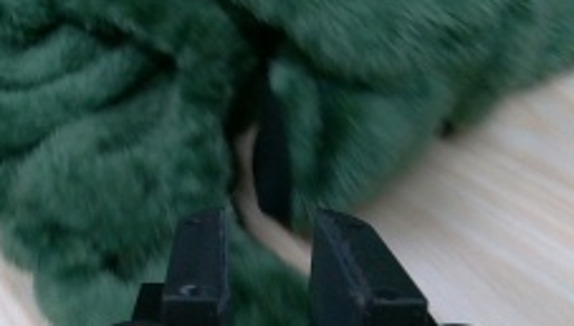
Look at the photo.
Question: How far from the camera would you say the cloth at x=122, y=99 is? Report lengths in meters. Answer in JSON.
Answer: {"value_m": 0.16}

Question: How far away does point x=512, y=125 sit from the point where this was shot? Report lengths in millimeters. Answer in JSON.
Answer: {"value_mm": 188}

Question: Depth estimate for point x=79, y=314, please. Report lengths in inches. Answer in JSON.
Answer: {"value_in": 5}

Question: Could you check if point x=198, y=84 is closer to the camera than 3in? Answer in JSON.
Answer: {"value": false}

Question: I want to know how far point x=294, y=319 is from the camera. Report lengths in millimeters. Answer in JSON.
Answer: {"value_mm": 109}

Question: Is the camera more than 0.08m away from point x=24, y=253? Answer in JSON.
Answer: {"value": true}

